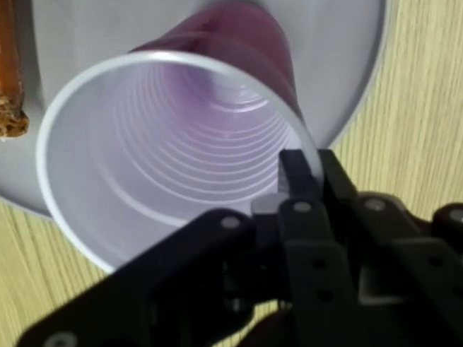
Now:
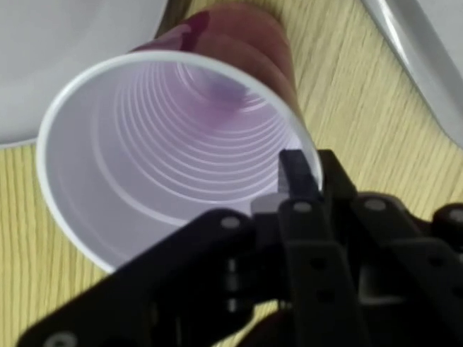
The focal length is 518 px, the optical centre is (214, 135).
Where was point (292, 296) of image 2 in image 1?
on the gripper
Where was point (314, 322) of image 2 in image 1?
on the gripper
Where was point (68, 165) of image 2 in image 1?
moved
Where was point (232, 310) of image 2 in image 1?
on the gripper
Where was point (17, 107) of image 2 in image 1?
hidden
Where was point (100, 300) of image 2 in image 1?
on the gripper
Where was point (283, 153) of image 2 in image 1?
on the gripper
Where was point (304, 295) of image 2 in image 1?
on the gripper
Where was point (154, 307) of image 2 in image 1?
on the gripper
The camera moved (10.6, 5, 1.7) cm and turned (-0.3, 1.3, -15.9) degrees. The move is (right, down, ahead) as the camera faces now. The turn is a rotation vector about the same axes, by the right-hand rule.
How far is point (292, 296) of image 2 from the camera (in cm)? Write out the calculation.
Same point in image 1: it moves with the camera, so can't triangulate
Depth by eye: about 9.1 cm
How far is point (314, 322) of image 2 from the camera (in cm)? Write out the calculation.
Same point in image 1: it moves with the camera, so can't triangulate
Depth by eye: about 8.3 cm
